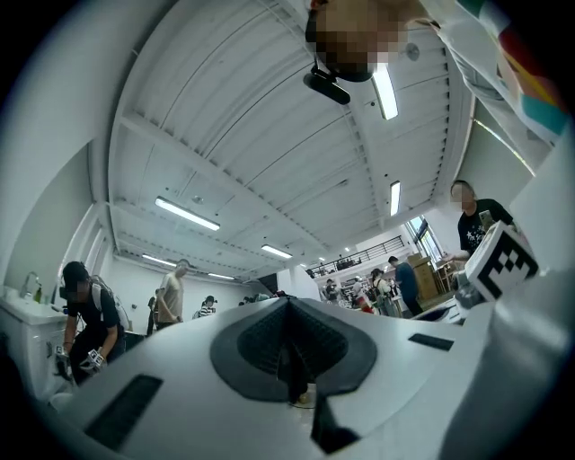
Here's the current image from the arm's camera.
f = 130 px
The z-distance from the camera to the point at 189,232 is 2.87 meters.
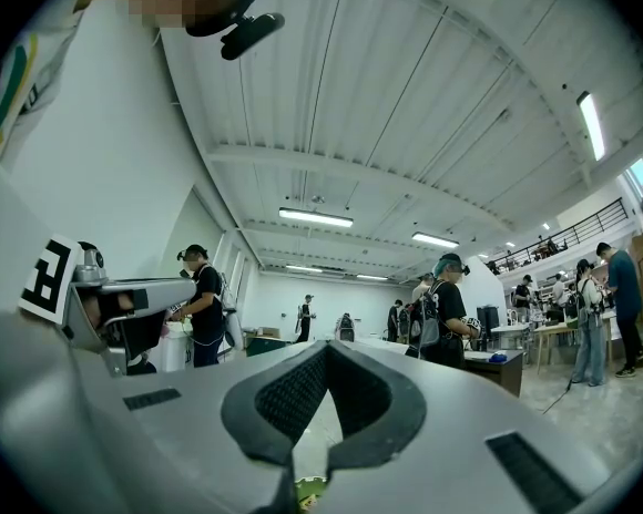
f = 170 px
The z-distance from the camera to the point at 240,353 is 3.44 meters.
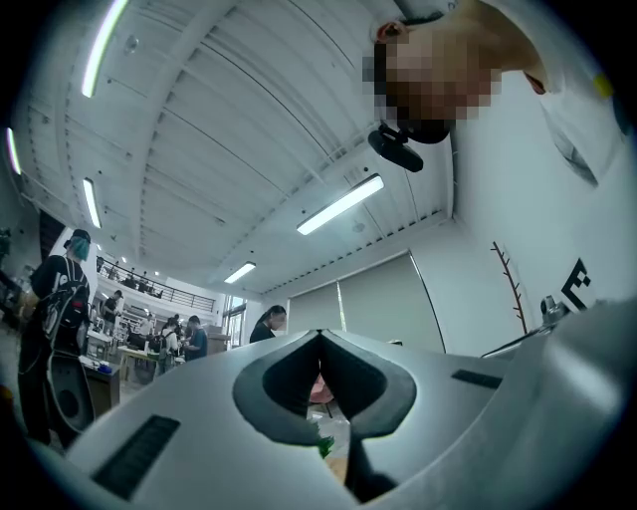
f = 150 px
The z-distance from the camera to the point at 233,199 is 1.83 meters.
